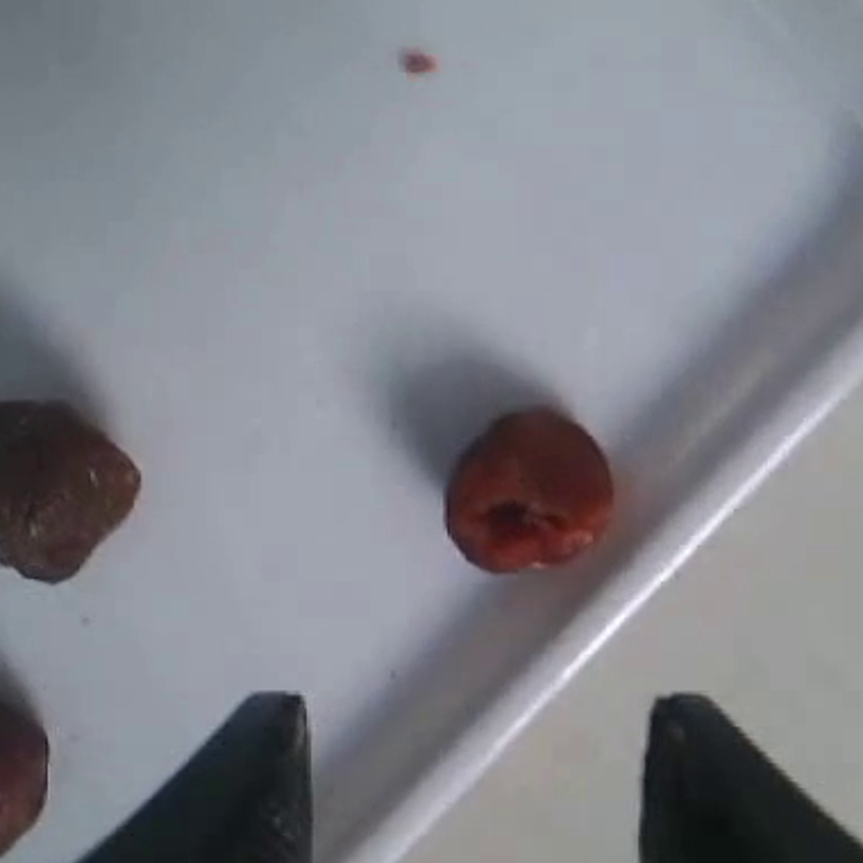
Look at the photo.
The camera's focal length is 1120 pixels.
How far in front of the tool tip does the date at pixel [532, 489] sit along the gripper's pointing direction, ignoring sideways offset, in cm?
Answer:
5.3 cm
